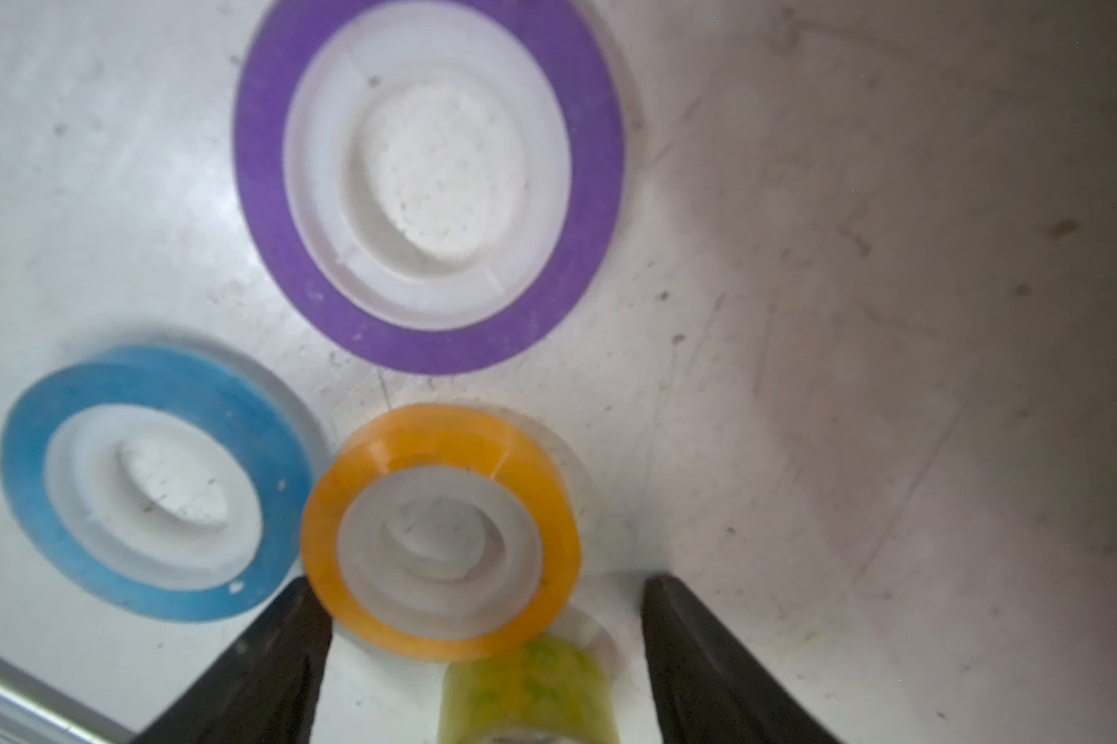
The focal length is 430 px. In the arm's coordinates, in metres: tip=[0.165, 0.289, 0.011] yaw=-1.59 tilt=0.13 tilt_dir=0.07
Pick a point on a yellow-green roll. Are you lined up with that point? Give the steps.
Yellow-green roll: at (525, 690)
Spot straight below the gripper: (499, 604)
Gap right in the image ≈ 0.005 m
Gap up in the image ≈ -0.012 m
Image right, in the arm's axes = (cos(yaw), sin(yaw)) = (cos(-1.59), sin(-1.59)) = (-0.019, -1.000)
Image up, in the arm's axes = (-sin(yaw), cos(yaw)) = (1.000, -0.019)
Move = gap right × image right + gap up × image up = 0.005 × (-0.019, -1.000) + (-0.012) × (1.000, -0.019) = (-0.012, -0.005) m
New position = tip + move = (0.165, 0.289) + (-0.012, -0.005) = (0.153, 0.284) m
Distance to move = √((-0.012)² + (-0.005)²) = 0.013 m
Lined up (within 0.02 m)? 0.013 < 0.02, so yes
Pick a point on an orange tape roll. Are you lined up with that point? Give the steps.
Orange tape roll: at (439, 533)
Spot straight below the gripper: (499, 604)
Gap right in the image ≈ -0.013 m
Gap up in the image ≈ 0.014 m
Image right, in the arm's axes = (cos(yaw), sin(yaw)) = (cos(-1.59), sin(-1.59)) = (-0.019, -1.000)
Image up, in the arm's axes = (-sin(yaw), cos(yaw)) = (1.000, -0.019)
Move = gap right × image right + gap up × image up = -0.013 × (-0.019, -1.000) + 0.014 × (1.000, -0.019) = (0.014, 0.013) m
New position = tip + move = (0.165, 0.289) + (0.014, 0.013) = (0.179, 0.302) m
Distance to move = √(0.014² + 0.013²) = 0.019 m
Lined up (within 0.02 m)? 0.019 < 0.02, so yes
